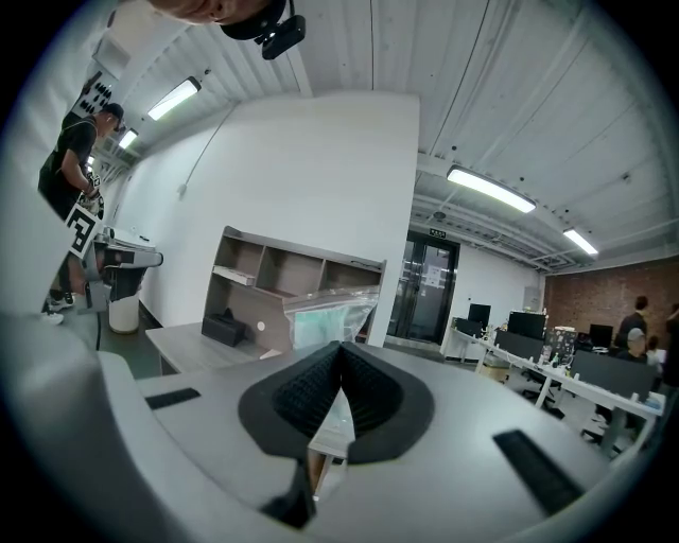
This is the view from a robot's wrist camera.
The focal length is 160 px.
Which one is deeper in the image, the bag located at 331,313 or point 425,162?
point 425,162
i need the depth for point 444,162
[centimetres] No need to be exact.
159 cm
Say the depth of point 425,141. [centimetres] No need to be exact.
144 cm
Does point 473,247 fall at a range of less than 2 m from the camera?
no
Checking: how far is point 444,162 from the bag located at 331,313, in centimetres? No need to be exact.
236 cm
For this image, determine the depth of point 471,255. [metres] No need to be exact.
3.35 m
